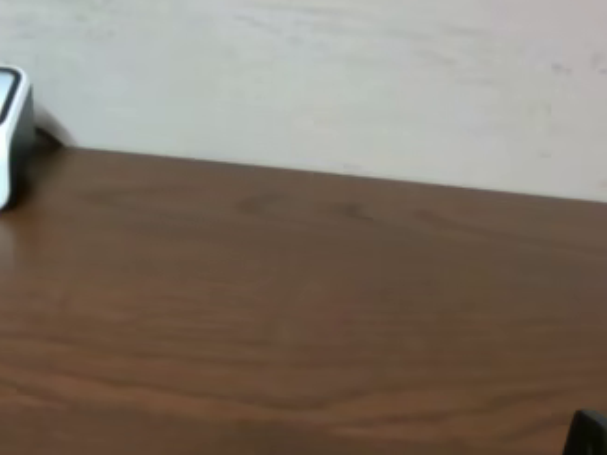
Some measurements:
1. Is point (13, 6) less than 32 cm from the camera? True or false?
false
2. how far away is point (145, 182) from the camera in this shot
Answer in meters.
0.540 m
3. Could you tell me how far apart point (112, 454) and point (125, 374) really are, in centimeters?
5.6 cm
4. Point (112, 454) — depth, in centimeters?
28.0 cm
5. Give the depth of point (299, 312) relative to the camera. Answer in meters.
0.403 m
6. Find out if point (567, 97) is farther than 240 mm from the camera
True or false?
true
